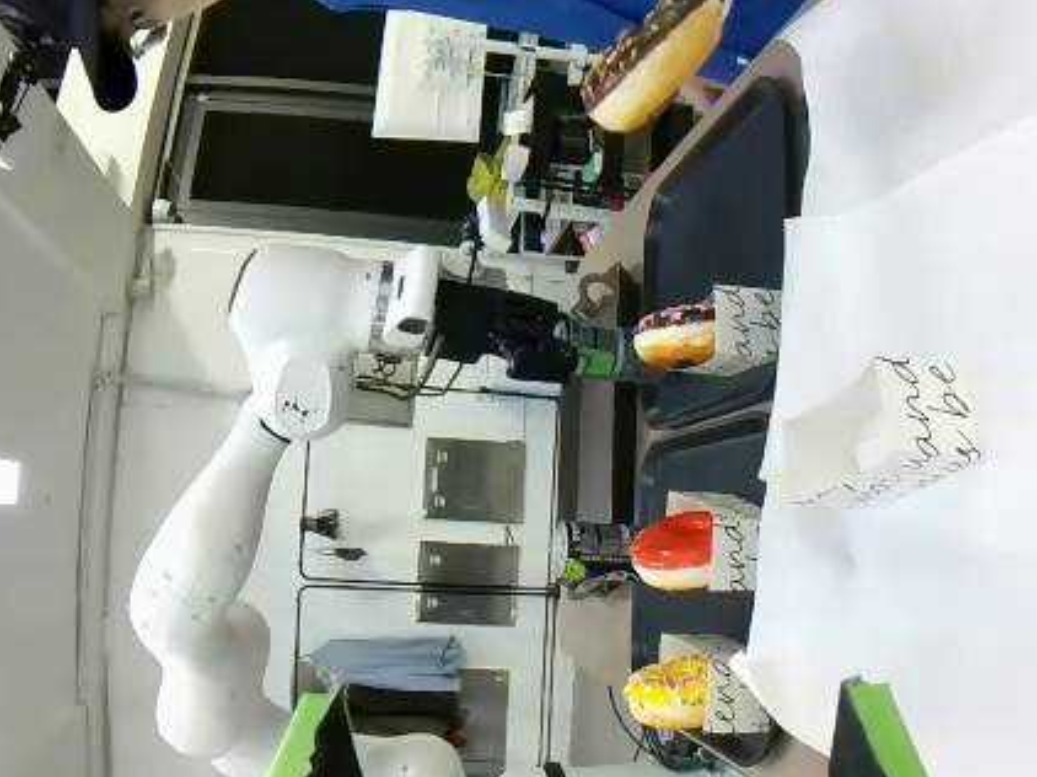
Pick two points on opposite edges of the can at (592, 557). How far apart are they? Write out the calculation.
True size ≈ 8.5 cm
Edge pixels: (592, 522), (592, 593)
Apparent size = 593 - 522 = 71 px
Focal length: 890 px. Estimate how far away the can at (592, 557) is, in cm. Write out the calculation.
Distance = focal length * true size / apparent size = 890 * 8.5 / 71 = 106.5 cm
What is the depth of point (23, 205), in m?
3.355
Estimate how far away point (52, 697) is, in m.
3.754
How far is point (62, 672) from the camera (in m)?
3.882
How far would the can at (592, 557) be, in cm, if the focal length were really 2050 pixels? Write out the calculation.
Distance = focal length * true size / apparent size = 2050 * 8.5 / 71 = 245.4 cm
